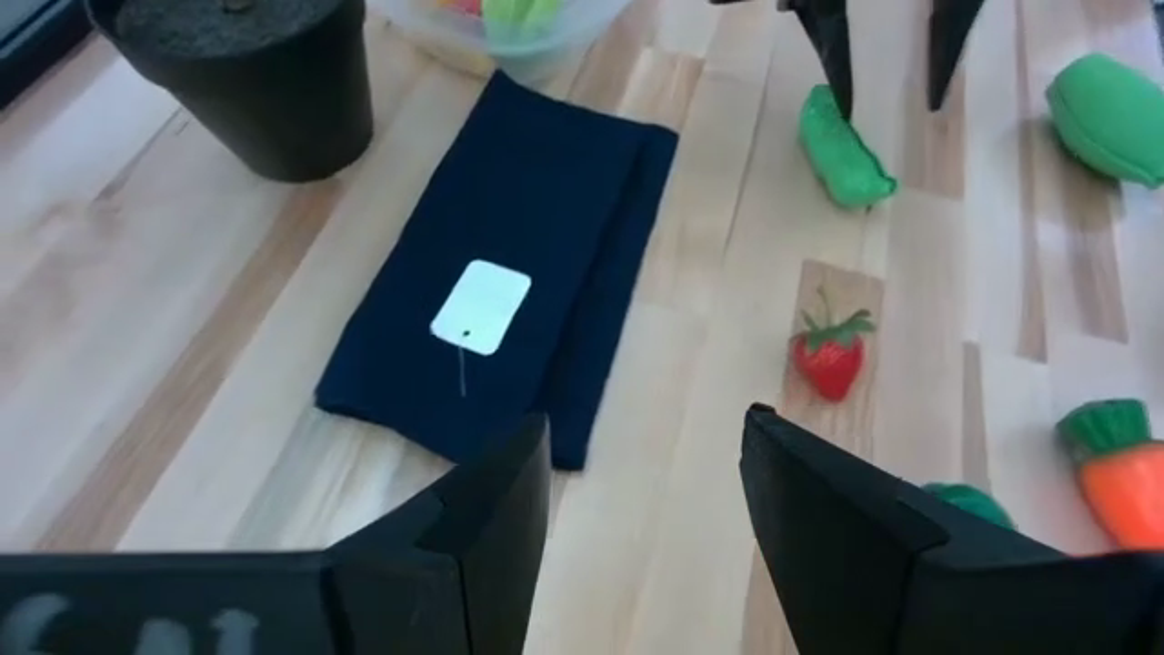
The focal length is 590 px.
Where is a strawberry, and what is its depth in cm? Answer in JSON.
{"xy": [826, 346], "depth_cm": 27.5}
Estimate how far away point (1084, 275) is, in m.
0.334
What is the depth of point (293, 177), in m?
0.339
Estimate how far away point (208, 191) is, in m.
0.339
